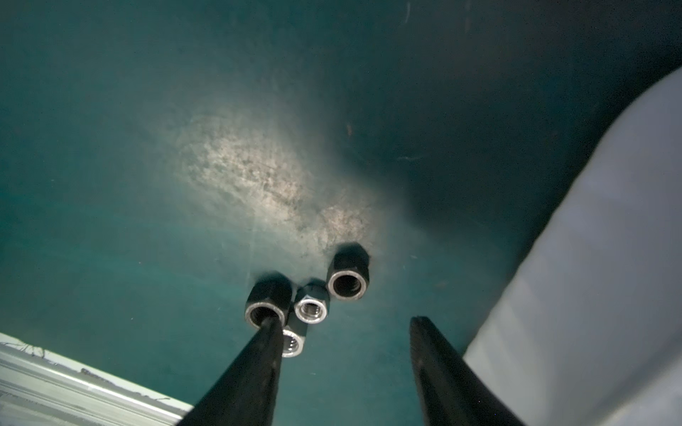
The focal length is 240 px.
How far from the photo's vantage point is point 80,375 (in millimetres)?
178

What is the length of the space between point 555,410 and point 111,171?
0.205m

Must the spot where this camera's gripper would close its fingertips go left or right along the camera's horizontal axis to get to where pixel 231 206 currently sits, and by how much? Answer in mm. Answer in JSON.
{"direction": "left", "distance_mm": 54}

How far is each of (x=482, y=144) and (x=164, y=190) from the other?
14.9 cm

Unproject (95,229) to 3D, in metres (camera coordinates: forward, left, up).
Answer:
(0.126, 0.129, -0.011)

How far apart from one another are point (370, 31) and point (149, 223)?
5.29 inches

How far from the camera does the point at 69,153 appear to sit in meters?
0.110

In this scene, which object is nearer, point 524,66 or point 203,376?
point 524,66

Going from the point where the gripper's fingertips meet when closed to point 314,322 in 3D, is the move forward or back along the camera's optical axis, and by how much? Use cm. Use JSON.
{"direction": "forward", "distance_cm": 4.2}

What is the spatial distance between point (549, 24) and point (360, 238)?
0.355ft

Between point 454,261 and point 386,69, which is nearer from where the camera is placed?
point 386,69

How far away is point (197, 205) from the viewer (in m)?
0.119

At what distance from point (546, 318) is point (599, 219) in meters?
0.042

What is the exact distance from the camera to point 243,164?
110mm

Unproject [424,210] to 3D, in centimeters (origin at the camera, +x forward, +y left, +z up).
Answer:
(11.8, -4.2, -0.1)

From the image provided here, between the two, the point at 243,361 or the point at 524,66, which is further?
the point at 524,66

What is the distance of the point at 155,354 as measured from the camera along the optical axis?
16.6 centimetres

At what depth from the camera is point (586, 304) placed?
0.283 feet

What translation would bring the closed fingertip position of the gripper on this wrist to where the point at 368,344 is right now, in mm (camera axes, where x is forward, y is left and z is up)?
(62, -18, -34)

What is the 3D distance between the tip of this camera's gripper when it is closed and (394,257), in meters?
0.052

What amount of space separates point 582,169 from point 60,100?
9.06 inches

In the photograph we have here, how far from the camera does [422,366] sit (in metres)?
0.089

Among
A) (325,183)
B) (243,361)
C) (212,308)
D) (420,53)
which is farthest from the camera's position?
(212,308)

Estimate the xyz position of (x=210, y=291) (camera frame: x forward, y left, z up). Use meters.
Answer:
(0.142, 0.077, -0.047)

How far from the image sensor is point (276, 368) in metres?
0.089

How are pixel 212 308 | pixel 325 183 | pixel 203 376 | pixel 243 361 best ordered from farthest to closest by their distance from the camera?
pixel 203 376 → pixel 212 308 → pixel 325 183 → pixel 243 361

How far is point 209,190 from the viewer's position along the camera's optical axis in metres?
0.116
